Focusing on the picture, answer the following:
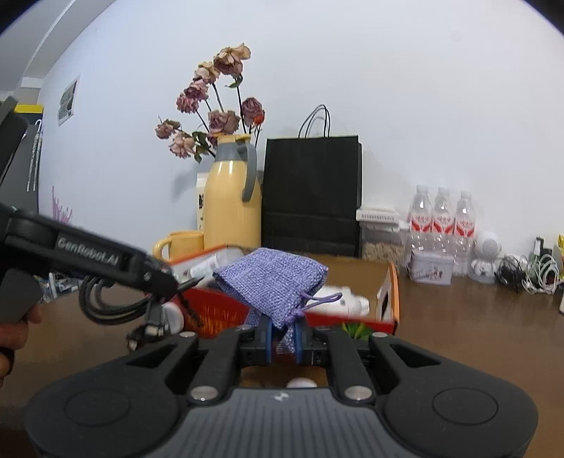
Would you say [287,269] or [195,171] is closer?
[287,269]

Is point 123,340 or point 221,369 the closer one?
point 221,369

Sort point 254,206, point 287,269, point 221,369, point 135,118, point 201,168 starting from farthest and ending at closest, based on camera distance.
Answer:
point 135,118, point 201,168, point 254,206, point 287,269, point 221,369

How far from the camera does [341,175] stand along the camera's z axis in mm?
588

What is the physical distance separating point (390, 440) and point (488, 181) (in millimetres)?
771

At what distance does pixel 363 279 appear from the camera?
1.435ft

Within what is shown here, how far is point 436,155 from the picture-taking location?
0.582 meters

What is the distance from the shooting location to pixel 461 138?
0.540 m

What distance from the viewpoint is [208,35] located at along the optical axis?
739 millimetres

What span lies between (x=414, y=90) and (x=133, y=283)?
78.4cm

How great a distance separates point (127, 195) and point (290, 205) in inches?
34.08

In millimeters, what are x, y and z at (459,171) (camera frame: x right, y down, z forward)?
(476, -223, 565)

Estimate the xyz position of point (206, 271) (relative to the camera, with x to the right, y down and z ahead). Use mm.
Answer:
(-116, 26, 384)

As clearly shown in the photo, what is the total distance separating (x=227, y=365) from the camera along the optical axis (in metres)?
0.069

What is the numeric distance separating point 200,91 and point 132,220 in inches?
30.13

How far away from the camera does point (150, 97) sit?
90.3 centimetres

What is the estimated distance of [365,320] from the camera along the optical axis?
22.4cm

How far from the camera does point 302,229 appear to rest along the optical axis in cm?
65.4

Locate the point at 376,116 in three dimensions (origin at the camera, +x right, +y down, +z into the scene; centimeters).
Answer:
(25.9, -38.3, 62.1)

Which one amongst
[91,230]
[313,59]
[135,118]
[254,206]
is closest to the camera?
[254,206]

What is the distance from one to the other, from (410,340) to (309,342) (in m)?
0.277

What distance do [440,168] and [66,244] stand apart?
75.6 centimetres

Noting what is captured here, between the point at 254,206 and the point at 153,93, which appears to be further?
the point at 153,93
